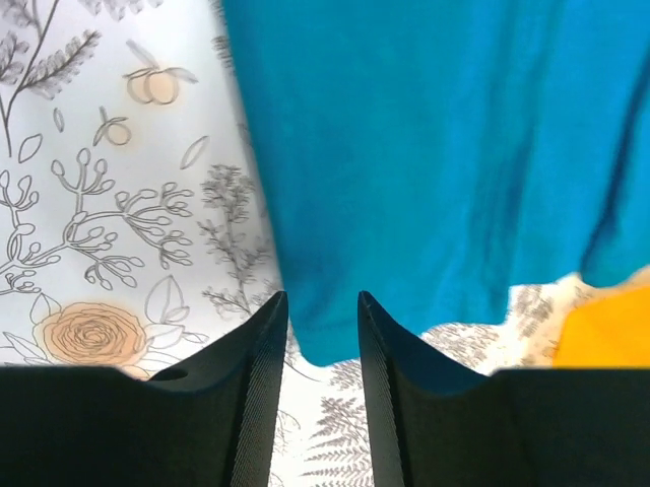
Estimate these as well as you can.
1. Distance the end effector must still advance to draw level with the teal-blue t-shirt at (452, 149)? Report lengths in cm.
4.4 centimetres
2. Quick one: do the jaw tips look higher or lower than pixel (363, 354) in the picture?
higher
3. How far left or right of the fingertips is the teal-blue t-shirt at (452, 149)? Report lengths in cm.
right: 4.9 centimetres
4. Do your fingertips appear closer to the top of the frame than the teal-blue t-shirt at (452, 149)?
no
